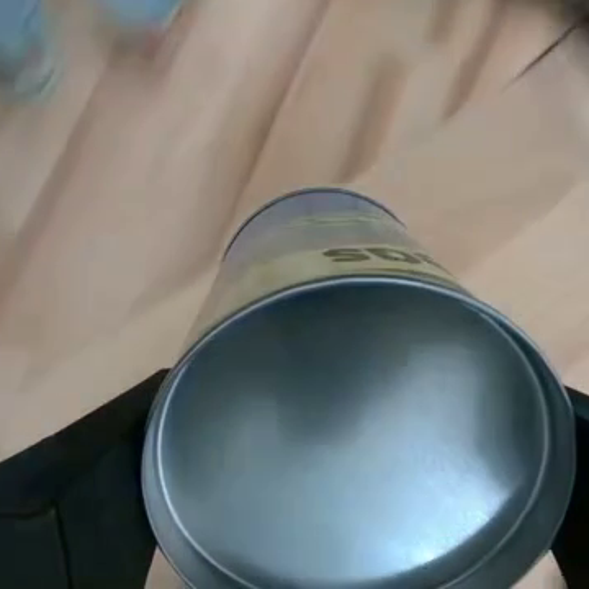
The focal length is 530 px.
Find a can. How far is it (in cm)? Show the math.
Location: (359, 450)
Edges: (162, 387), (562, 387)
Size in the image = 562 - 162 = 400 px
Real size ≈ 6.0 cm
Depth = focal length * real size / size in the image = 530 * 6.0 / 400 = 8.0 cm
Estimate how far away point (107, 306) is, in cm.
39.9
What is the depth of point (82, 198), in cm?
40.4
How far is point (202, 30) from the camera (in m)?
0.441
